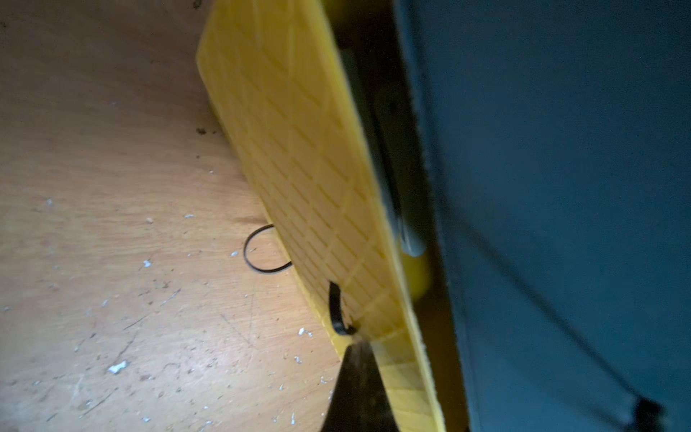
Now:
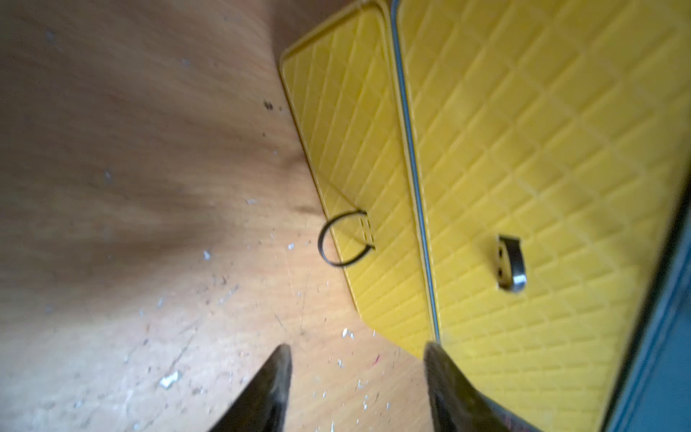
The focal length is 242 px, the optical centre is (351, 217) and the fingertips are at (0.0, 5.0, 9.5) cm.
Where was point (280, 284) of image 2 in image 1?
[225, 287]
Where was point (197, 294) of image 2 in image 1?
[139, 296]
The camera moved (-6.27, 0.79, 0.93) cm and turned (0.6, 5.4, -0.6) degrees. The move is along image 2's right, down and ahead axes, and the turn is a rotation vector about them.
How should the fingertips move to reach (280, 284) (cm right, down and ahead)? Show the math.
Match in image 1: (225, 287)
Lens distortion: small
Corrected for the turn = (225, 287) rotated by (-0.6, -5.4, 0.6) degrees = (193, 292)
Parallax in x = 193 − 280 = -87 px
Pixels from centre = 193 − 351 = -158 px
Depth = (focal length × move right − pixels from centre × move ahead) / parallax = (242 × (-6.27) − (-158) × 0.93) / (-87) = (-1517.34 − (-146.94)) / (-87) = -1370.4 / (-87) = 15.8 cm
Right of the camera ≈ -4.6 cm
Down from the camera ≈ 4.1 cm
From the fingertips = (right, down, depth) − fingertips = (-4.6, 4.1, 15.8) − (0.0, 5.0, 9.5) = (-4.6, -0.9, 6.3) cm
Between the fingers? no
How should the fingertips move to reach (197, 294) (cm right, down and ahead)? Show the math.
Match in image 1: (139, 296)
Lens distortion: small
Corrected for the turn = (139, 296) rotated by (-0.6, -5.4, 0.6) degrees = (93, 304)
Parallax in x = 93 − 197 = -104 px
Pixels from centre = 93 − 351 = -258 px
Depth = (focal length × move right − pixels from centre × move ahead) / parallax = (242 × (-6.27) − (-258) × 0.93) / (-104) = (-1517.34 − (-239.94)) / (-104) = -1277.4 / (-104) = 12.3 cm
Right of the camera ≈ -7.8 cm
Down from the camera ≈ 3.7 cm
From the fingertips = (right, down, depth) − fingertips = (-7.8, 3.7, 12.3) − (0.0, 5.0, 9.5) = (-7.8, -1.3, 2.8) cm
Between the fingers? no
